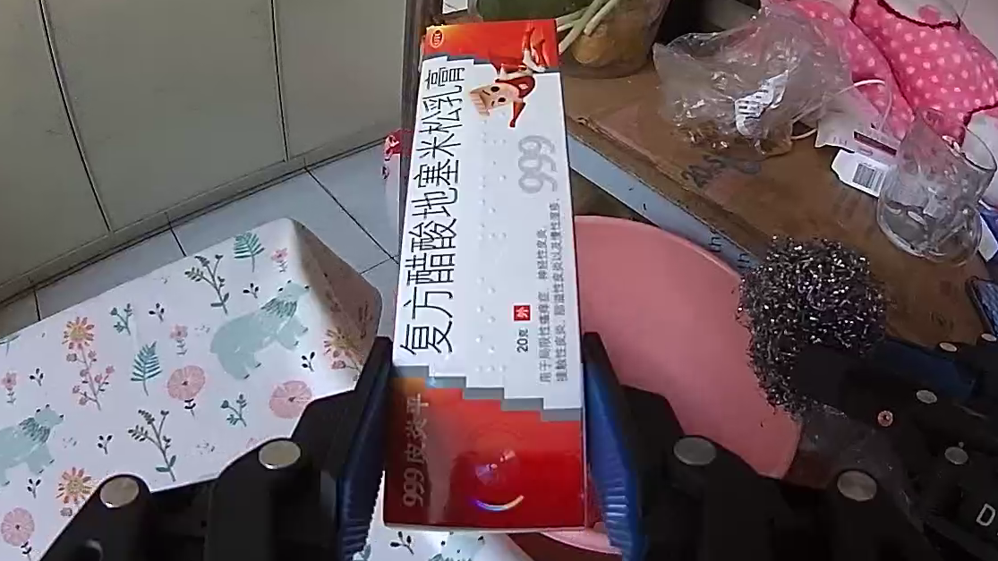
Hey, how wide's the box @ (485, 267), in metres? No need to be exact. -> 0.04 metres wide.
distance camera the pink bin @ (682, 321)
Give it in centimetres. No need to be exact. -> 38 centimetres or so.
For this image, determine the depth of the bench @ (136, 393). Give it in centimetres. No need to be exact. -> 24 centimetres or so.
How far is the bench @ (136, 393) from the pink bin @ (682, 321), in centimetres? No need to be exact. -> I'd say 36 centimetres.
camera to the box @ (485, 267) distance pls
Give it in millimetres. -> The box @ (485, 267) sits about 118 millimetres away.
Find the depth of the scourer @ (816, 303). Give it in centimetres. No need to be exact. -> 15 centimetres.
